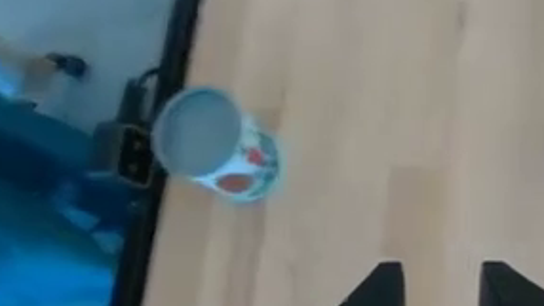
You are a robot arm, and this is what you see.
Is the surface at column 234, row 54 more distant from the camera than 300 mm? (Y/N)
Y
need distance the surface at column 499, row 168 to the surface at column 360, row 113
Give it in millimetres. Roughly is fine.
Somewhere around 118 mm.
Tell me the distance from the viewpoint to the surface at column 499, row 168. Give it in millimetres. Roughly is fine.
I'd say 426 mm.
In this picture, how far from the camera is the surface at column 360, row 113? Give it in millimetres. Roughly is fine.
484 mm.
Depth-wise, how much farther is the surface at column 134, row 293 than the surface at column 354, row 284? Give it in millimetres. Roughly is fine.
The surface at column 134, row 293 sits 75 mm further back.
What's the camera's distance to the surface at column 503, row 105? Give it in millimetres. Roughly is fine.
Close to 438 mm.
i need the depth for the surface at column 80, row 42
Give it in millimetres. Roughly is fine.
Close to 1679 mm.
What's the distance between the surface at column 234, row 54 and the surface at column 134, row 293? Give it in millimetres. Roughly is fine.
Around 218 mm, point to point.
